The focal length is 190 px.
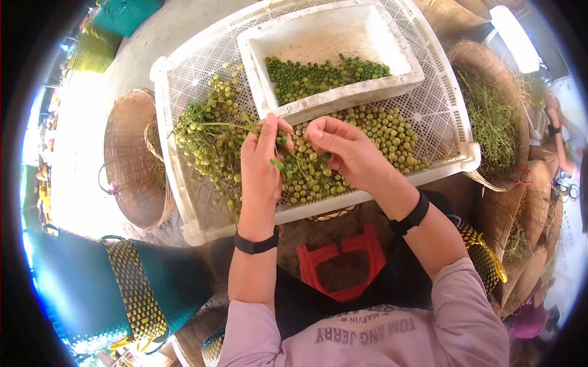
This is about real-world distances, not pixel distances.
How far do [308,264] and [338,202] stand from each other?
1.694 feet

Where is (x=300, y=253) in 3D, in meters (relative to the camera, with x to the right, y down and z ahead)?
(-0.045, 0.320, 0.935)

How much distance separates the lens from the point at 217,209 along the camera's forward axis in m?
0.465

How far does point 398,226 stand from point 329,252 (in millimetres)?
604

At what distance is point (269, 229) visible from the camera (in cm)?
27.1

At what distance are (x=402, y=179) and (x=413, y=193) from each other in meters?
0.029

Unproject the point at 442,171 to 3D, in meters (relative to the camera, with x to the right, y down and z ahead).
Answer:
(0.311, -0.045, 0.359)

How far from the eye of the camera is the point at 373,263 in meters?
0.643

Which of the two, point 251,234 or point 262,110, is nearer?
point 251,234

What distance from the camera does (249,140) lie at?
0.235 m

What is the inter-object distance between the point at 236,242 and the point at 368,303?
43.4cm

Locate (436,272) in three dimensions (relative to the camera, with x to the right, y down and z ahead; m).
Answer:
(0.231, 0.148, 0.260)

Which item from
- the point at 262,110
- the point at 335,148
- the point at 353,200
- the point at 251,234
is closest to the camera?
the point at 335,148

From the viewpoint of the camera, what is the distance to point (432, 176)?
35.7 cm

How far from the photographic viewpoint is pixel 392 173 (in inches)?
9.22

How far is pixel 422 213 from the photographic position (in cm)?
23.9

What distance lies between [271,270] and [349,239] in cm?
55.8

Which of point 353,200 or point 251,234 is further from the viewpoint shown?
point 353,200

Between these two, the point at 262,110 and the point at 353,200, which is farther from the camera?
the point at 353,200

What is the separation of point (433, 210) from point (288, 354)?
0.302m

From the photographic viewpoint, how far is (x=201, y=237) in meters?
0.435

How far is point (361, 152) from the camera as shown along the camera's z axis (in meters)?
0.227

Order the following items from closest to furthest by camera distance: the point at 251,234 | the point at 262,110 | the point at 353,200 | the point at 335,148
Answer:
the point at 335,148
the point at 251,234
the point at 262,110
the point at 353,200
